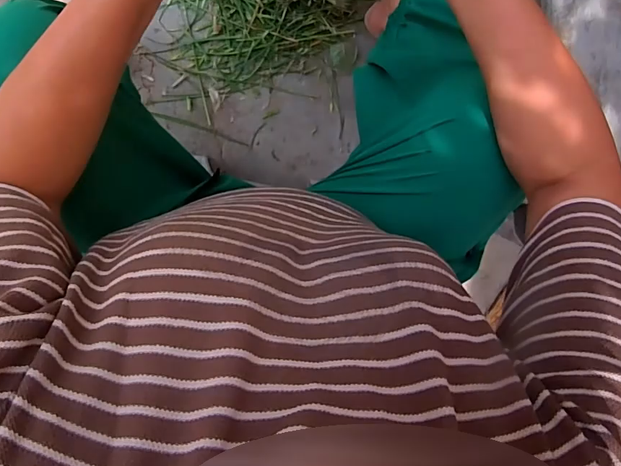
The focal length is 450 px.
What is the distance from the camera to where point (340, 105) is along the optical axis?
87.1cm

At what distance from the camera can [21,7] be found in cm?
27.3

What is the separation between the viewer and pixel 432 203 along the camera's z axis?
1.411 ft

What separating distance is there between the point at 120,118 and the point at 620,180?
0.432m

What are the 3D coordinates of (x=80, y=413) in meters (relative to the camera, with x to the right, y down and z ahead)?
(-0.101, 0.088, 0.176)

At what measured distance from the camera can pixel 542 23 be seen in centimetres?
26.2

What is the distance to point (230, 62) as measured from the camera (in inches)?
30.69

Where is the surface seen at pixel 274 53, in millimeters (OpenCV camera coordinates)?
(-59, -334, 787)

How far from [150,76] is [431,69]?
0.546m

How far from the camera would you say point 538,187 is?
325 millimetres

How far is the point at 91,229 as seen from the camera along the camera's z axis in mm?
364

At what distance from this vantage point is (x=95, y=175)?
35.6cm

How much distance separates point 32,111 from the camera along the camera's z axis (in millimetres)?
242

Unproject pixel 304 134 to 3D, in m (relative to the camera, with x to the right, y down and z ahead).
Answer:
(-0.009, -0.196, 0.877)
